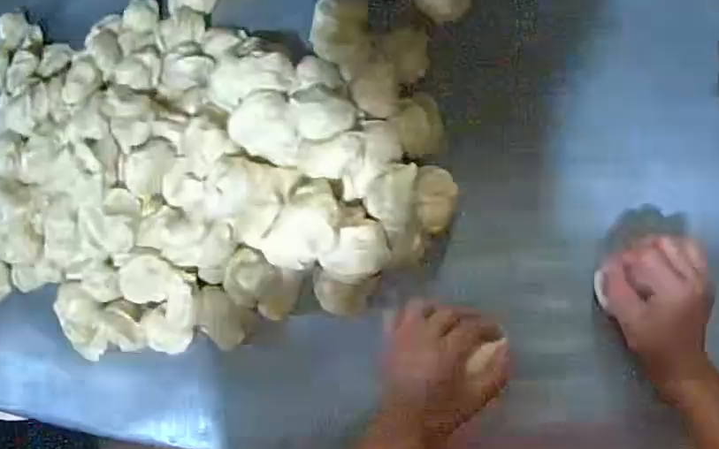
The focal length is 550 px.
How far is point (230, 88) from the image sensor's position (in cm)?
48.2

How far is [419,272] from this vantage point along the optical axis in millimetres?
511

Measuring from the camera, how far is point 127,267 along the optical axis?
20.24 inches

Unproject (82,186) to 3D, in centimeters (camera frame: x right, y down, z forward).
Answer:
(-29.1, -3.8, 50.8)

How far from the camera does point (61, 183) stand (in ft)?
1.693

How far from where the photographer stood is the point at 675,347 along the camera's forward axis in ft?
1.310

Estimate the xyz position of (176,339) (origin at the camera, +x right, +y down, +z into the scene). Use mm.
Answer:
(-194, 112, 531)

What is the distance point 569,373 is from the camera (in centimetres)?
58.9

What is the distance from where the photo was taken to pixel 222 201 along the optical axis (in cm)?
47.3

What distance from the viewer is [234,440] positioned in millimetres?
537

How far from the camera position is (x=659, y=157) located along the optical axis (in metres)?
0.508

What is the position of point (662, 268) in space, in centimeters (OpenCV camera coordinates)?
(25.2, 3.8, 40.5)
